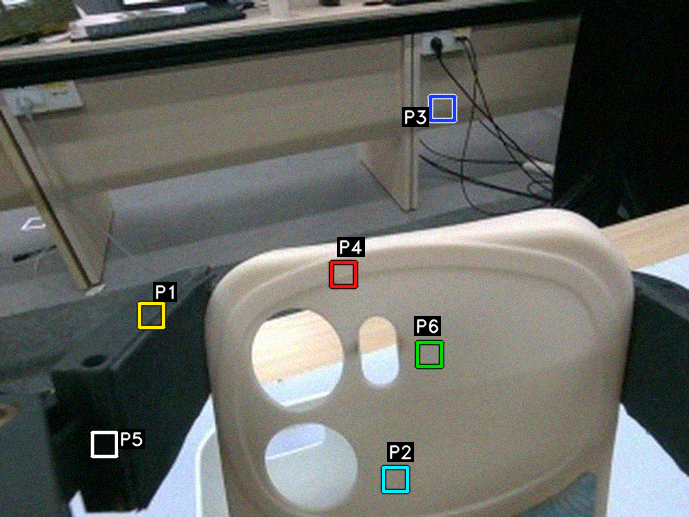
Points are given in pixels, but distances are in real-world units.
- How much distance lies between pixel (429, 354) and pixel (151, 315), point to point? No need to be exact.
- 0.05 m
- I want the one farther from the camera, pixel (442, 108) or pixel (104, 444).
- pixel (442, 108)
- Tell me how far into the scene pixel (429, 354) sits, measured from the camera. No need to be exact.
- 0.09 m
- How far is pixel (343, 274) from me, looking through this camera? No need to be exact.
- 0.08 m
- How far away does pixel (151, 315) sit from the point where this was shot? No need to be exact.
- 0.08 m
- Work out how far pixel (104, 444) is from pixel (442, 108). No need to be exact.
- 1.71 m
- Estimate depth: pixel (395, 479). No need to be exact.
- 0.09 m
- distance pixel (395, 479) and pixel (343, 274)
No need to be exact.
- 0.04 m
